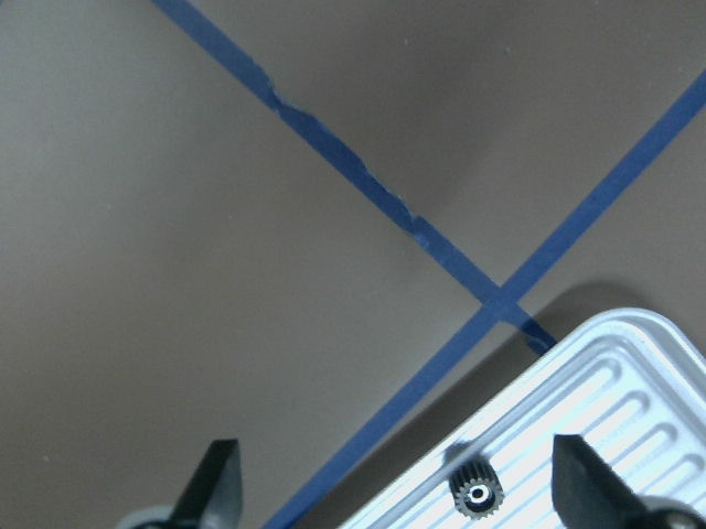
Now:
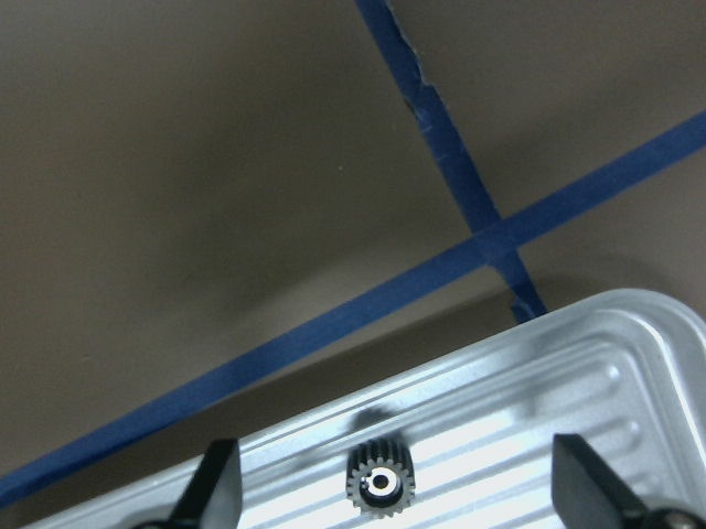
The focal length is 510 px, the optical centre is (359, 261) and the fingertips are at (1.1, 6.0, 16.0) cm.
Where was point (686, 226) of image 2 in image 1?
[632, 248]
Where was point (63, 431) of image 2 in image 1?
out of view
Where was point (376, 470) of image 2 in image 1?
[472, 487]
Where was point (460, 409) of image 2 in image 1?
[516, 423]
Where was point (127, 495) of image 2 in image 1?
out of view
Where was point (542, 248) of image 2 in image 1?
[534, 296]
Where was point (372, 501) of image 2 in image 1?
[476, 508]
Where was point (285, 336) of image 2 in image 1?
[376, 416]
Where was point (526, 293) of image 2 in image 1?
[534, 330]
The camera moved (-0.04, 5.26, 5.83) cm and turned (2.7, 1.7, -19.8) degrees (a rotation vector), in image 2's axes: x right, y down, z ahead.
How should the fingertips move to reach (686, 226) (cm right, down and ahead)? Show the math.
Match in image 1: (632, 248)
Lens distortion: small
With the camera's turn undone = (632, 248) rotated by (-2.7, -1.7, 19.8) degrees = (599, 361)
Disparity in y = 361 - 226 = 135 px
Pixels from centre = 361 - 261 = 100 px
Depth = (focal length * move down - pixels from centre * move ahead) / disparity = (510 * 5.26 - 100 * 5.83) / 135 = (2682.6 - 583) / 135 = 2099.6 / 135 = 15.6 cm
Right of the camera = (x - centre x) * depth / focal length = (686 - 359) * 15.6 / 510 = 10.0 cm
Down from the camera = (y - centre y) * depth / focal length = (226 - 261) * 15.6 / 510 = -1.1 cm
Offset = (right, down, depth) - fingertips = (10.0, -1.1, 15.6) - (1.1, 6.0, 16.0) = (8.9, -7.1, -0.4) cm
Is that point where the fingertips would close? no
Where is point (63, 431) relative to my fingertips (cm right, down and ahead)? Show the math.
Match in image 1: out of view, so can't triangulate
Estimated depth ~ 17.3 cm
Right of the camera = (x - centre x) * depth / focal length = (63 - 359) * 17.3 / 510 = -10.0 cm
Down from the camera = (y - centre y) * depth / focal length = (431 - 261) * 17.3 / 510 = 5.8 cm
Offset = (right, down, depth) - fingertips = (-10.0, 5.8, 17.3) - (1.1, 6.0, 16.0) = (-11.1, -0.2, 1.3) cm
Is that point where the fingertips would close? no
